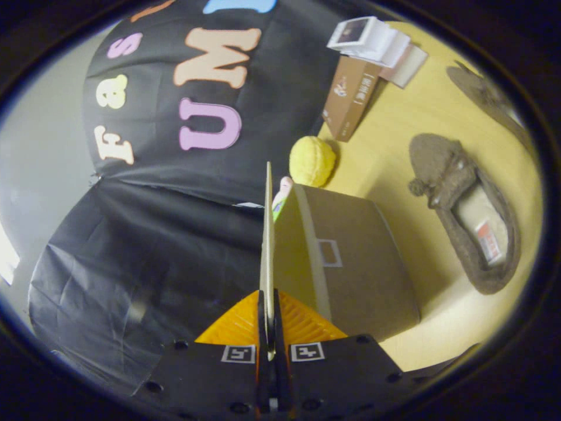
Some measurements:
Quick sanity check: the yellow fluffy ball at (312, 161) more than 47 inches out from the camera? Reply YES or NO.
NO.

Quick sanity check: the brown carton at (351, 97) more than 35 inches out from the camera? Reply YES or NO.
NO.

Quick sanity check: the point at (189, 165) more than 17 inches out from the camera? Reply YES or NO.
YES.

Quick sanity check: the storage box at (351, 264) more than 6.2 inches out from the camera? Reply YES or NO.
YES.

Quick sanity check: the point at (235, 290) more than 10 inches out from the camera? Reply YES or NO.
YES.

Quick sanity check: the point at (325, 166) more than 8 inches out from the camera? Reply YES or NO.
YES.

